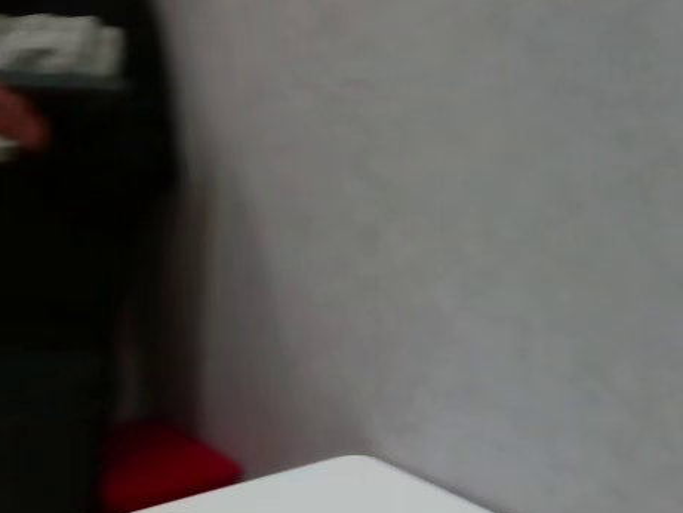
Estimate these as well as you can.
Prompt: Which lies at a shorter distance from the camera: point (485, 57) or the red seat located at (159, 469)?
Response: point (485, 57)

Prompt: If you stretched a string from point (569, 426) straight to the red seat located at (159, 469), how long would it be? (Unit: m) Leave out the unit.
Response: 0.845

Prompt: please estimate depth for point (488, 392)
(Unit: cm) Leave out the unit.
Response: 83.8

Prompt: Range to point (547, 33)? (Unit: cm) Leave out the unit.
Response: 72.9

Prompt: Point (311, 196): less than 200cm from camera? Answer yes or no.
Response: yes

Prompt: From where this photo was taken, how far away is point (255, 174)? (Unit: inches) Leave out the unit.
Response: 45.7

